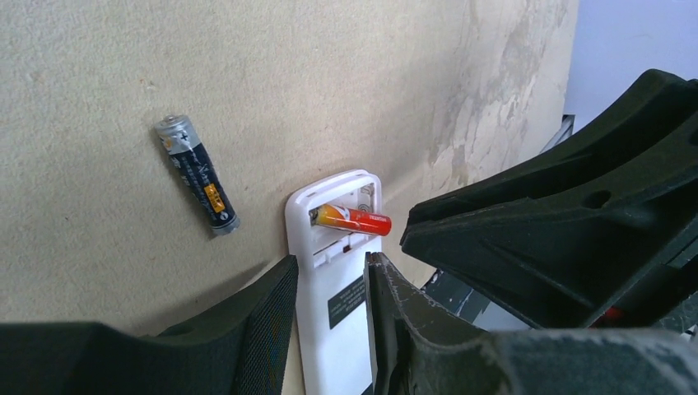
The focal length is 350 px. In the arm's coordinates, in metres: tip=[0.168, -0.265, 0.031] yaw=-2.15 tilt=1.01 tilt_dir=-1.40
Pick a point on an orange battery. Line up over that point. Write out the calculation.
Orange battery: pixel (330, 216)
Where the gripper would land: (318, 252)
Error right in the picture ≈ 0.007 m
Error up in the picture ≈ 0.015 m
Picture right, in the arm's axes = (cos(yaw), sin(yaw)) = (cos(-2.15), sin(-2.15)) = (-0.547, -0.837)
Picture up, in the arm's axes = (-sin(yaw), cos(yaw)) = (0.837, -0.547)
Move = error right · picture right + error up · picture up = 0.007 · (-0.547, -0.837) + 0.015 · (0.837, -0.547) = (0.009, -0.014) m
New position = tip + move = (0.168, -0.265) + (0.009, -0.014) = (0.177, -0.279) m
Distance to move = √(0.009² + (-0.014)²) = 0.017 m
Lined up before the move (within 0.02 m)? 0.017 < 0.02, so yes
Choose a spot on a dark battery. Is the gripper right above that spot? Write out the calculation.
Dark battery: pixel (175, 131)
Where the gripper would land: (318, 252)
Error right in the picture ≈ -0.055 m
Error up in the picture ≈ 0.053 m
Picture right, in the arm's axes = (cos(yaw), sin(yaw)) = (cos(-2.15), sin(-2.15)) = (-0.547, -0.837)
Picture up, in the arm's axes = (-sin(yaw), cos(yaw)) = (0.837, -0.547)
Move = error right · picture right + error up · picture up = -0.055 · (-0.547, -0.837) + 0.053 · (0.837, -0.547) = (0.074, 0.017) m
New position = tip + move = (0.168, -0.265) + (0.074, 0.017) = (0.242, -0.248) m
Distance to move = √(0.074² + 0.017²) = 0.076 m
Lined up (within 0.02 m)? 0.076 ≥ 0.02, so no
